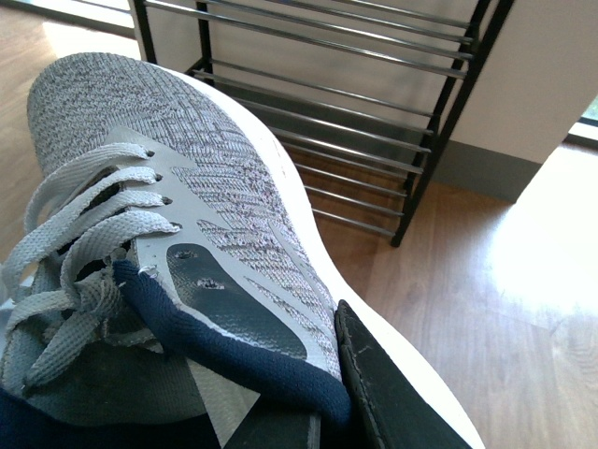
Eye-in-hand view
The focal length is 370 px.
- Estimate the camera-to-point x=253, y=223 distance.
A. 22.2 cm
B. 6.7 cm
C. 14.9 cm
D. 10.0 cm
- D.
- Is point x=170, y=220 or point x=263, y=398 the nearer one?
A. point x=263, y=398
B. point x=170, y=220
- A.
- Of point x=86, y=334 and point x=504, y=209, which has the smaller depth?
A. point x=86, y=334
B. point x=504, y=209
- A.
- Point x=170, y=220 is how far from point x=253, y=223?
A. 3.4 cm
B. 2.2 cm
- B.
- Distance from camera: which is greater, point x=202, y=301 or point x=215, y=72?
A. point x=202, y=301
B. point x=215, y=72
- B.
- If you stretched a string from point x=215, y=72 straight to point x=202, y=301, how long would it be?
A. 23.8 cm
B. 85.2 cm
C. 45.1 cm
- B.
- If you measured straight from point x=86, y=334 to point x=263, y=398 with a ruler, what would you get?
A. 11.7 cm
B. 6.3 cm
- B.
